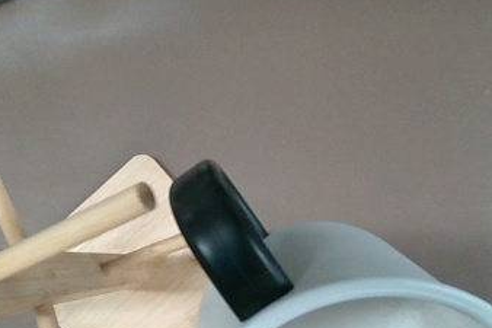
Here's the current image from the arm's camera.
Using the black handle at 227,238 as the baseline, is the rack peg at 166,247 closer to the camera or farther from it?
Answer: farther
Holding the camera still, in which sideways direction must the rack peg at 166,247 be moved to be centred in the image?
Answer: right
